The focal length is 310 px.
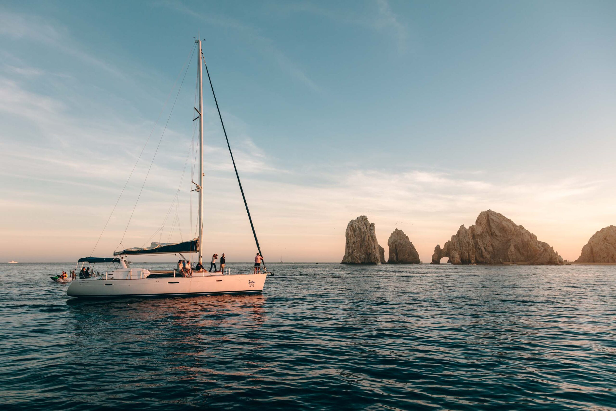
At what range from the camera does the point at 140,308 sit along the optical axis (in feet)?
66.3

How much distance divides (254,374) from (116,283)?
64.2ft

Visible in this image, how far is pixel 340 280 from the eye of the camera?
53.2m

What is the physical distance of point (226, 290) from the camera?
25.1 m

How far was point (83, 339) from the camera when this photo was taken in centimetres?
1288

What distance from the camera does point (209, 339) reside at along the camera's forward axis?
41.5 feet

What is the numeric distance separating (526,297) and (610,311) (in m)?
7.38

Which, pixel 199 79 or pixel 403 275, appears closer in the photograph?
pixel 199 79

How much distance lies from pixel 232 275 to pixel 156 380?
17099 millimetres

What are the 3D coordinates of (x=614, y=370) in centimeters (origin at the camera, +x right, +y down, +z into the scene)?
(925, 499, 936)

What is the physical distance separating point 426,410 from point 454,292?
2866 centimetres

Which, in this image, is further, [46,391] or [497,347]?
[497,347]

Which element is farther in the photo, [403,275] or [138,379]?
[403,275]

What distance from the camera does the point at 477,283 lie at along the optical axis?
43625mm

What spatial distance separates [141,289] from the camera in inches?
930

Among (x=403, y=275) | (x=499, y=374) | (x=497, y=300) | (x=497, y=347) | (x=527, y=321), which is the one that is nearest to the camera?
(x=499, y=374)

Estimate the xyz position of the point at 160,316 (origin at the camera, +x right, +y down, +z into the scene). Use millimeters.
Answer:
(-8420, 6310, 17656)

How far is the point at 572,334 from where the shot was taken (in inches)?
550

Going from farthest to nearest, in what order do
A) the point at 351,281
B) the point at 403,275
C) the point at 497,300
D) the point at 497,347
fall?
the point at 403,275
the point at 351,281
the point at 497,300
the point at 497,347

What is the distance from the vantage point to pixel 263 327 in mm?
15062

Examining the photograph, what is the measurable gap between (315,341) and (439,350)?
4.70 meters

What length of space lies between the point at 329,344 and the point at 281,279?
1660 inches

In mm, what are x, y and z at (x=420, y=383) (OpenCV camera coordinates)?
(2993, 4737, 8266)
